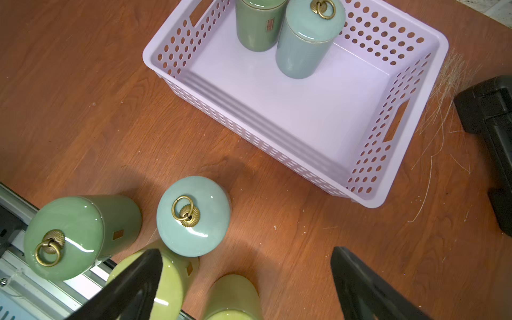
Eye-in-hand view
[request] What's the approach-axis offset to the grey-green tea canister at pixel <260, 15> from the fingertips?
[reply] It's 0.244 m.
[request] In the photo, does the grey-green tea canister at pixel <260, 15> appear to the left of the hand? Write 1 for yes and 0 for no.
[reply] 0
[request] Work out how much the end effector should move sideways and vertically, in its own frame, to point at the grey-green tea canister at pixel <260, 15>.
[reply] Move the gripper 0.016 m to the right and 0.142 m up.
